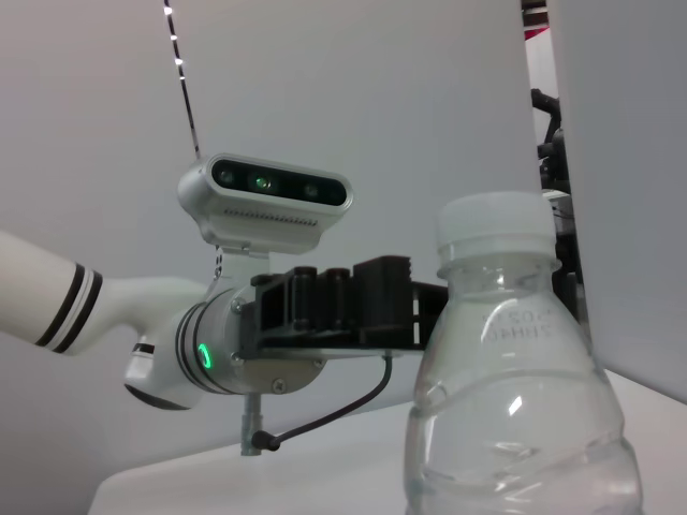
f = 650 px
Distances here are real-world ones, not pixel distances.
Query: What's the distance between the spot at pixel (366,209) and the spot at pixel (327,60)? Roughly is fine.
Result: 18 centimeters
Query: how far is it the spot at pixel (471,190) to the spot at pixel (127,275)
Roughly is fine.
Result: 42 centimeters
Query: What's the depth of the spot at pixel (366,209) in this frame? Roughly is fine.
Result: 78 centimeters
